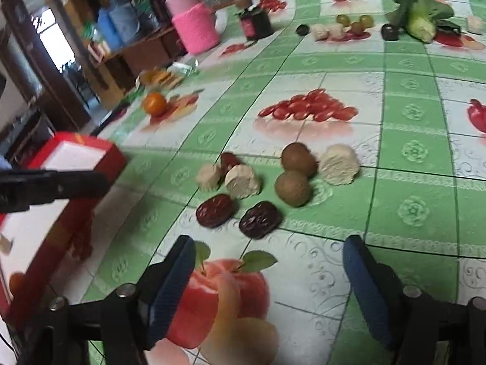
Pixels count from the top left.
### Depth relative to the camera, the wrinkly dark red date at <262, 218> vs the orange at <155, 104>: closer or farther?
Closer.

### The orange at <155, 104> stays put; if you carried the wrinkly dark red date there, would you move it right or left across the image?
Left.

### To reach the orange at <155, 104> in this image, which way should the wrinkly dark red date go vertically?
Up.

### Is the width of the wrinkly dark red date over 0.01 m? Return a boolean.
True

